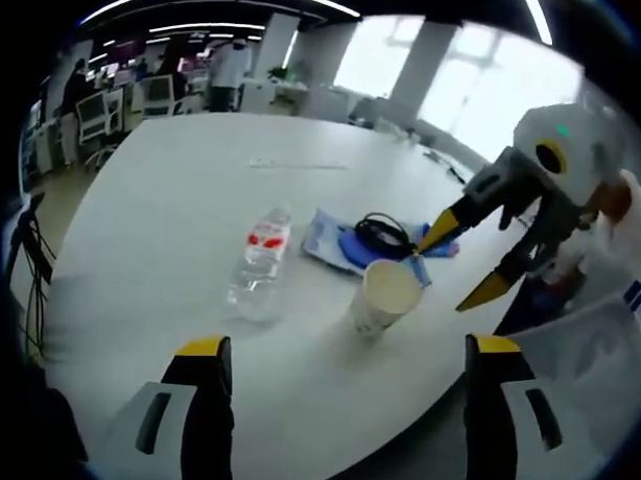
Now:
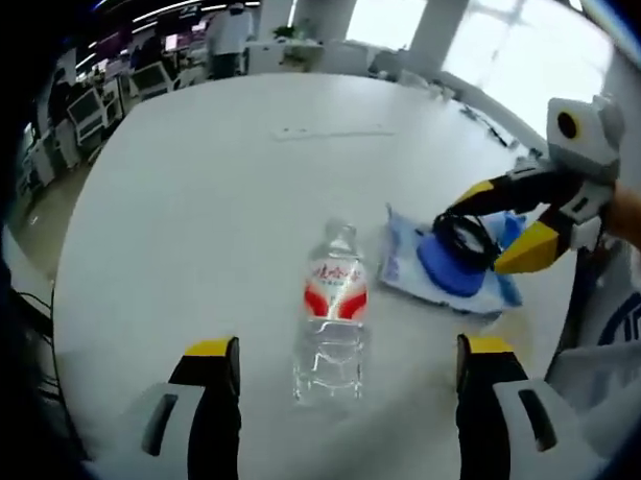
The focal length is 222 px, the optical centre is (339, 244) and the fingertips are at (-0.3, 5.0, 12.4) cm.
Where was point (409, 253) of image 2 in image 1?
[330, 238]
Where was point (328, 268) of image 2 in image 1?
[263, 225]
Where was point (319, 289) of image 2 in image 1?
[253, 235]
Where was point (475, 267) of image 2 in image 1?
[389, 255]
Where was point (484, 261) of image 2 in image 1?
[401, 253]
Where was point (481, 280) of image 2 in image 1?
[394, 263]
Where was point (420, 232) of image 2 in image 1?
[342, 228]
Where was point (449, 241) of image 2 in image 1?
[367, 237]
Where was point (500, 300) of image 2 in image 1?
[413, 279]
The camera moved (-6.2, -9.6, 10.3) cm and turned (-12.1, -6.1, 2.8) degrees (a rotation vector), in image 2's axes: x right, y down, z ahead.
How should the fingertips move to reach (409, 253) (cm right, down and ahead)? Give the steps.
Same point in image 1: (330, 238)
Lens distortion: small
Corrected for the turn = (330, 238) rotated by (12.1, 6.1, -2.8) degrees = (352, 190)
Shift in y = 190 - 253 = -63 px
Pixels from centre = 190 - 244 = -54 px
Depth = (focal length · move down - pixels from centre · move ahead) / shift = (222 · (-9.6) - (-54) · 10.3) / (-63) = (-2131.2 - (-556.2)) / (-63) = -1575 / (-63) = 25.0 cm
Right of the camera ≈ 8.2 cm
Down from the camera ≈ 1.0 cm
Offset = (right, down, depth) - fingertips = (8.2, 1.0, 25.0) - (-0.3, 5.0, 12.4) = (8.5, -4.0, 12.6) cm
Between the fingers? no
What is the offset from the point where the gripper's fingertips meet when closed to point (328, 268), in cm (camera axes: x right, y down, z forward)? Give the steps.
Same point in image 1: (263, 225)
Lens distortion: small
Corrected for the turn = (263, 225) rotated by (12.1, 6.1, -2.8) degrees = (284, 181)
Shift in y = 181 - 268 = -87 px
Pixels from centre = 181 - 244 = -63 px
Depth = (focal length · move down - pixels from centre · move ahead) / shift = (222 · (-9.6) - (-63) · 10.3) / (-87) = (-2131.2 - (-648.9)) / (-87) = -1482.3 / (-87) = 17.0 cm
Right of the camera = (x - centre x) · depth / focal length = (328 - 339) · 17.0 / 222 = -0.8 cm
Down from the camera = (y - centre y) · depth / focal length = (268 - 244) · 17.0 / 222 = 1.8 cm
Offset = (right, down, depth) - fingertips = (-0.8, 1.8, 17.0) - (-0.3, 5.0, 12.4) = (-0.5, -3.2, 4.6) cm
Between the fingers? no
